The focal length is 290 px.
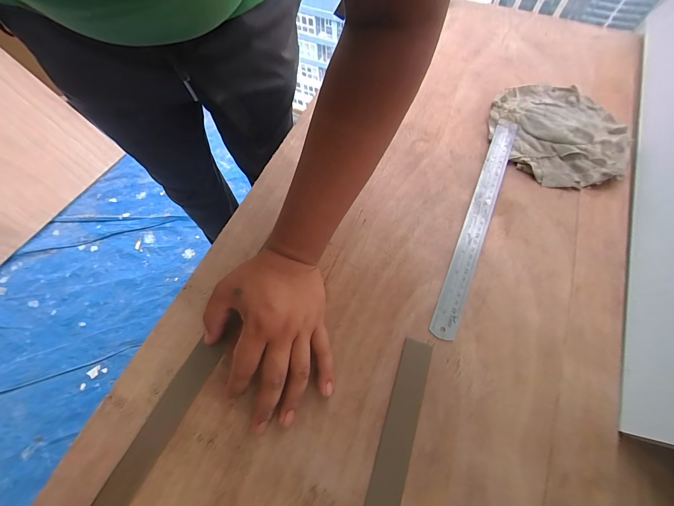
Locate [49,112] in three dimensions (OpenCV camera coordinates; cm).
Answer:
(-103.9, -50.7, 105.7)

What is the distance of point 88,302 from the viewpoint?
95.1 centimetres

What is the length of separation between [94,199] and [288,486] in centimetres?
131.1

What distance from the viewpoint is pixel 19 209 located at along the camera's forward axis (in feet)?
3.35

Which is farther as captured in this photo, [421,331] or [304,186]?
[421,331]

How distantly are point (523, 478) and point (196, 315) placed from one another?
1.133 ft

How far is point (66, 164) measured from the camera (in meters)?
1.10

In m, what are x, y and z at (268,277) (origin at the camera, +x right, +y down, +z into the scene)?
(-0.065, 0.023, 0.275)

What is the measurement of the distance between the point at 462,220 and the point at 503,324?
12.8cm

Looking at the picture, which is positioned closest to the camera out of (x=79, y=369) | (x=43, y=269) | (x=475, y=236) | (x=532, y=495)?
(x=532, y=495)

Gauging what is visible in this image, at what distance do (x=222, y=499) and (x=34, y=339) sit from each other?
1047 millimetres

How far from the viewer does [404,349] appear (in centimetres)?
29.9

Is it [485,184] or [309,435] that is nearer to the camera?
[309,435]

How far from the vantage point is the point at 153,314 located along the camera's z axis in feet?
3.12

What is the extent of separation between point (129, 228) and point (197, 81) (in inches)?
33.79

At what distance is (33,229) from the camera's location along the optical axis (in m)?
1.04

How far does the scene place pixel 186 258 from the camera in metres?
1.02

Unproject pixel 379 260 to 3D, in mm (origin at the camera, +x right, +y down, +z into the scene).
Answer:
(50, 8, 344)

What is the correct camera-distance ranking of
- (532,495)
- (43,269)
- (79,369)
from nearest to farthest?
(532,495) → (79,369) → (43,269)

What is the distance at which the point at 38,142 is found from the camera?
1.04 m

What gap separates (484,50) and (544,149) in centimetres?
24.6

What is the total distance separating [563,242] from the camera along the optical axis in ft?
1.14
